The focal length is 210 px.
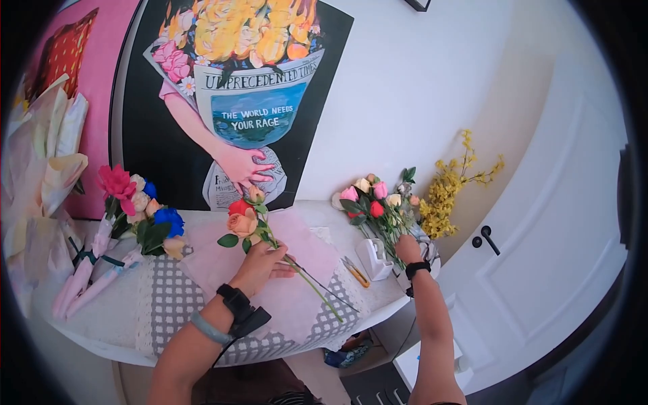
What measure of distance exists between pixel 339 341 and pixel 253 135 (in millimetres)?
557

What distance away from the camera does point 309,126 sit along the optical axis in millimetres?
465

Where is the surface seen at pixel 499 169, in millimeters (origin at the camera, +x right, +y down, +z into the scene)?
(818, -124, 650)

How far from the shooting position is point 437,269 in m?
0.587

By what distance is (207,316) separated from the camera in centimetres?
23.5

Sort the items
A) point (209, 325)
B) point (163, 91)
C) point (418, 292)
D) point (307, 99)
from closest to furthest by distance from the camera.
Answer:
point (209, 325) → point (163, 91) → point (418, 292) → point (307, 99)

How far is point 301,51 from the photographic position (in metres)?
0.357

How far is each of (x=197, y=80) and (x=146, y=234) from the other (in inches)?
11.96

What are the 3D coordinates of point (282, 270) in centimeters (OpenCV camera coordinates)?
(-6.4, 13.8, 37.0)

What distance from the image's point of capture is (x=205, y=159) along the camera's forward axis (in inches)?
16.13

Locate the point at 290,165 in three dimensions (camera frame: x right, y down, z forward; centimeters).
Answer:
(-6.4, -7.9, 50.6)

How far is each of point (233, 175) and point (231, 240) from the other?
18.6 cm

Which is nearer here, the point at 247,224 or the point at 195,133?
the point at 247,224

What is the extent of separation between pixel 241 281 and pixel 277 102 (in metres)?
0.354

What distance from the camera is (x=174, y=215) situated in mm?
306

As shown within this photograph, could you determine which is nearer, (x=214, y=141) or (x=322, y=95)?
(x=214, y=141)

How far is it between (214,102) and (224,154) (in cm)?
11.9

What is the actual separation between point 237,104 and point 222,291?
0.349 m

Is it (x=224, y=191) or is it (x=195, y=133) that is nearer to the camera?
(x=195, y=133)

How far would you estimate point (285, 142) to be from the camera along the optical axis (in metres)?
0.469

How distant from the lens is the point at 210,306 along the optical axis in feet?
0.800

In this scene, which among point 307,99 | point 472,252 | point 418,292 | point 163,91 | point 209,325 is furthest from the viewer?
point 472,252

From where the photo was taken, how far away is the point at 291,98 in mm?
413
